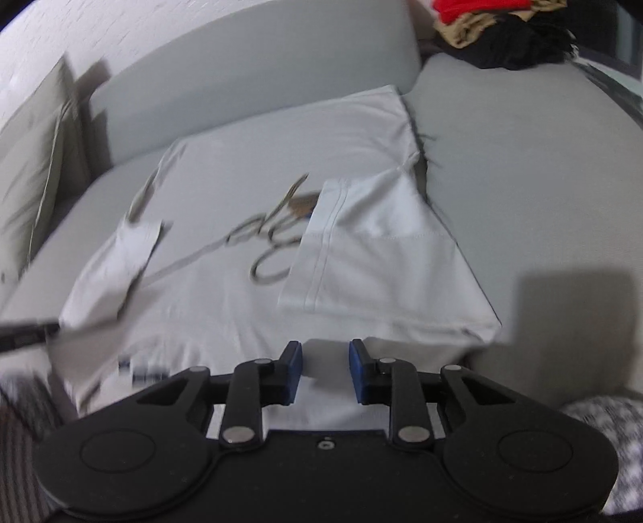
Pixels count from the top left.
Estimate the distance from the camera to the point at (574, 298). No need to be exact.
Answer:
14 centimeters
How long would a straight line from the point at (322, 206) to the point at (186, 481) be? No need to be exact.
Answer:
25 centimeters
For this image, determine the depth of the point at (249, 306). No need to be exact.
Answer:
20 centimeters
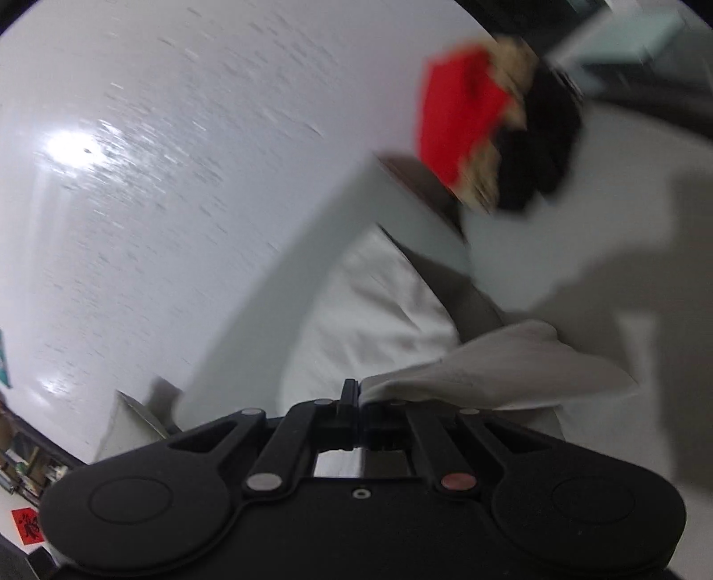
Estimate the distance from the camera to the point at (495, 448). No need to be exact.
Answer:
7 centimeters
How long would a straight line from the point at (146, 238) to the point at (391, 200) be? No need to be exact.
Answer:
54 centimeters
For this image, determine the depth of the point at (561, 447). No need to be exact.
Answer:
6 centimeters
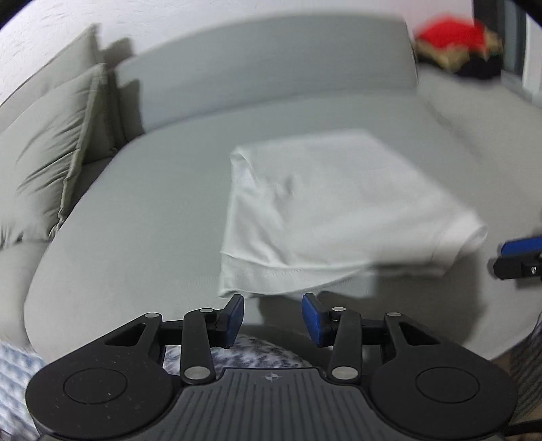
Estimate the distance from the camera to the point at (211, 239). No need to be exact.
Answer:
25 centimeters
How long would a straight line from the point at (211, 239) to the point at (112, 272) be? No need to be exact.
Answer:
13 centimeters
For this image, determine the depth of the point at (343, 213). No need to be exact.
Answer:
25 centimeters
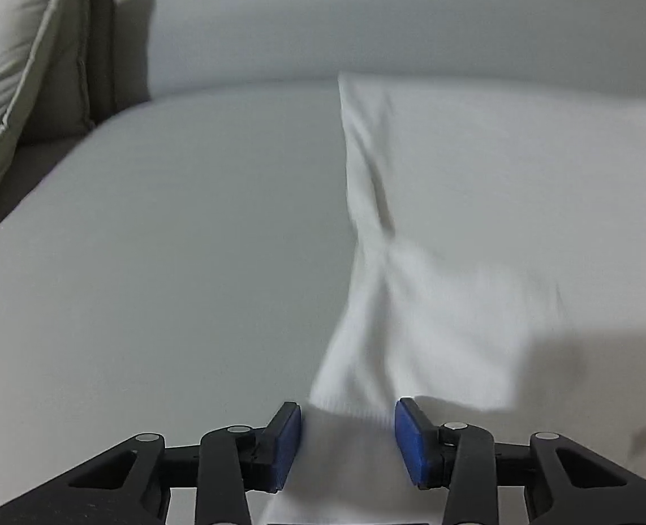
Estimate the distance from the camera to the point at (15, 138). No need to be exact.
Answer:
42 centimeters
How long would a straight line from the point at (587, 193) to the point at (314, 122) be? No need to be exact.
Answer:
25 centimeters
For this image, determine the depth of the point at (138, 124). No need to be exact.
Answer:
49 centimeters
